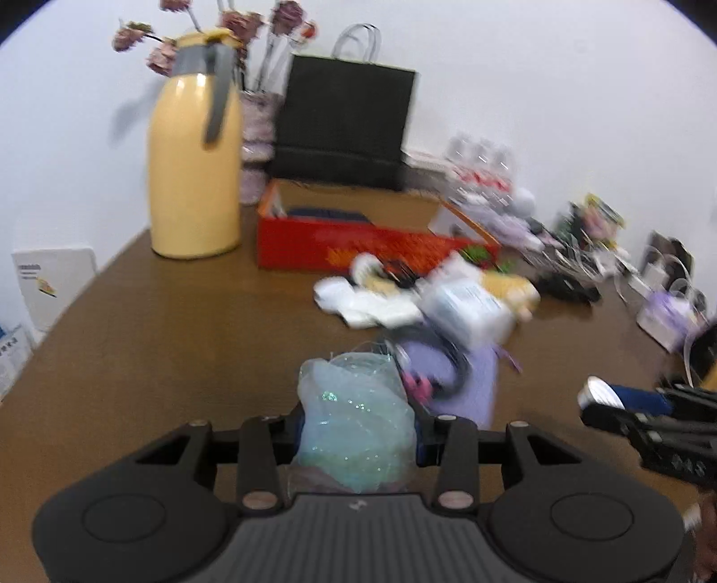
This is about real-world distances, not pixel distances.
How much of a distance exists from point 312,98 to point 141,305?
0.484 m

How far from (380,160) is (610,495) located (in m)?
0.661

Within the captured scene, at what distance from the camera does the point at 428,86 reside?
60.9 cm

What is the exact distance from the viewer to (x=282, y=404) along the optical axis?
240 mm

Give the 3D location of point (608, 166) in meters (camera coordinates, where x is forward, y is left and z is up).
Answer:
(0.728, -0.762, 0.483)

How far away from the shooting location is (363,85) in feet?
1.695

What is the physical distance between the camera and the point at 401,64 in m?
0.574

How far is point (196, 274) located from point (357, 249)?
0.667 feet

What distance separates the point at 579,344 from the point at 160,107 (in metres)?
0.630

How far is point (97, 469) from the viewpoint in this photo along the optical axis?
0.510ft

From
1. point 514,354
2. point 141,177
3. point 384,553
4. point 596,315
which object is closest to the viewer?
point 384,553

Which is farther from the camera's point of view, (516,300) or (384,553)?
(516,300)

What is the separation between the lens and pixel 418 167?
58.1cm

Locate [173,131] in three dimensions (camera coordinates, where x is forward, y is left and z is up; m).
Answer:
(0.304, 0.223, 0.230)

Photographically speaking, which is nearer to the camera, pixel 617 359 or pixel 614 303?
pixel 617 359

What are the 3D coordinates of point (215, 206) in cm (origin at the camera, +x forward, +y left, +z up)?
(38.8, 18.9, 15.2)

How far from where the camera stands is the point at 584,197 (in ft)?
2.586

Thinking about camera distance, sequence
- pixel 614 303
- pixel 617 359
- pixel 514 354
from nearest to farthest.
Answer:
pixel 514 354
pixel 617 359
pixel 614 303

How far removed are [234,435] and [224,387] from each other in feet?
0.527

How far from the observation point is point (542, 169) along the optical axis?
73.8 centimetres

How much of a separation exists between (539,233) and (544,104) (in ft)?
1.191

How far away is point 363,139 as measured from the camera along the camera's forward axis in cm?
58.0
